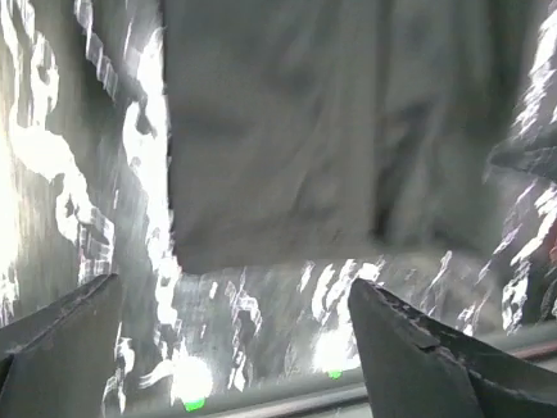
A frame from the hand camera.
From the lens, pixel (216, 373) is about 34 centimeters away.
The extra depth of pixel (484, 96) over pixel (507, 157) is 5 centimeters.
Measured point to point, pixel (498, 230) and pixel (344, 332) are 14 centimeters apart.
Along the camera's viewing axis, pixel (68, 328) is 10 centimeters out.
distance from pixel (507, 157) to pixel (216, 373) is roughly 23 centimeters
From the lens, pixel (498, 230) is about 39 centimeters away.
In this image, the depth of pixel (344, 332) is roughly 37 centimeters.
